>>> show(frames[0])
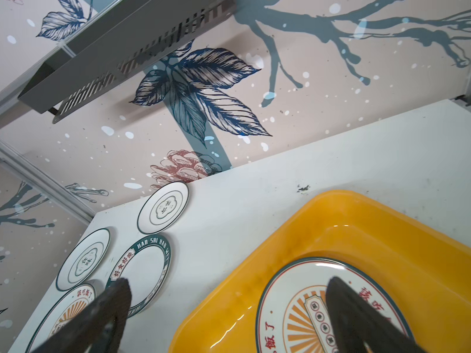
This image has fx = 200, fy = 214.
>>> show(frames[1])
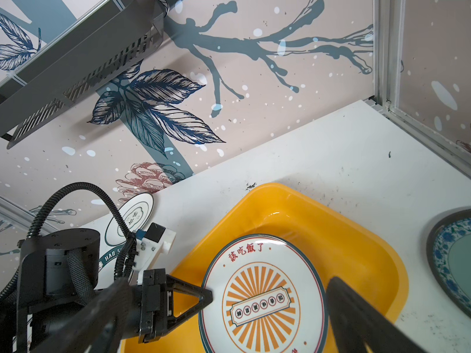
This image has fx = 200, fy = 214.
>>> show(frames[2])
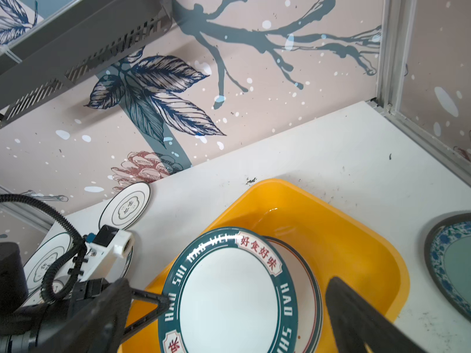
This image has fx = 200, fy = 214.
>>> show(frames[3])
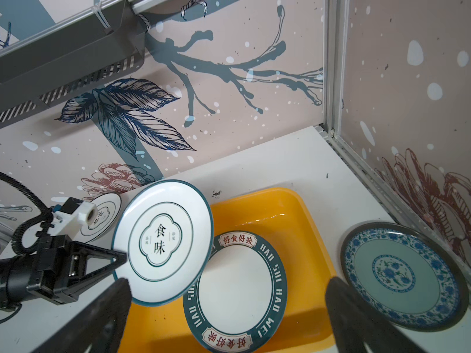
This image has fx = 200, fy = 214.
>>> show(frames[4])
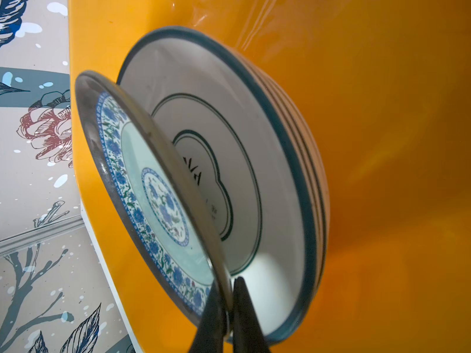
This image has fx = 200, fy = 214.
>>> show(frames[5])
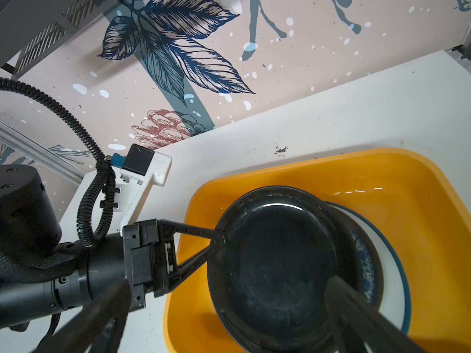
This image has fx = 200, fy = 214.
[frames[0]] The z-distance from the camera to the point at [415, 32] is 38.7 cm.
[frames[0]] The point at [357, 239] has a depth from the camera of 32.1 cm.
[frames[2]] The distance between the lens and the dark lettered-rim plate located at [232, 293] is 26.0 cm.
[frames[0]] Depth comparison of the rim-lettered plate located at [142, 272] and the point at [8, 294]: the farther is the point at [8, 294].
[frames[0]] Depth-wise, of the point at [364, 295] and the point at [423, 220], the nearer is the point at [364, 295].
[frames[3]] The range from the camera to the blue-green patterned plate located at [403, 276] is 32.1 cm.
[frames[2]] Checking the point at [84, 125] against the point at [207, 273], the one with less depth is the point at [207, 273].
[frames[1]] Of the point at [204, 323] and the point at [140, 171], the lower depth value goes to the point at [204, 323].
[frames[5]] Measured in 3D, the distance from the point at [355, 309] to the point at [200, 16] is 48.3 cm.
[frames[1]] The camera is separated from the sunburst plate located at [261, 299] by 29.5 cm.
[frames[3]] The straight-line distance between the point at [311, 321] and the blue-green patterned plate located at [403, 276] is 15.9 cm.
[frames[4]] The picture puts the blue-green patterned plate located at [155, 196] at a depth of 14.5 cm.
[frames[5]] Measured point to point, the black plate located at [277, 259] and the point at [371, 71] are 47.0 cm apart.
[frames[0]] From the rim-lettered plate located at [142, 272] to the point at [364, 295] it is 44.0 cm.
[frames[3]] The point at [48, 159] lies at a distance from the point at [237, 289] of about 66.3 cm.
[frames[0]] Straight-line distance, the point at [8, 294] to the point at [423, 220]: 99.9 cm.
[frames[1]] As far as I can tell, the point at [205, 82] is 49.5 cm from the camera.
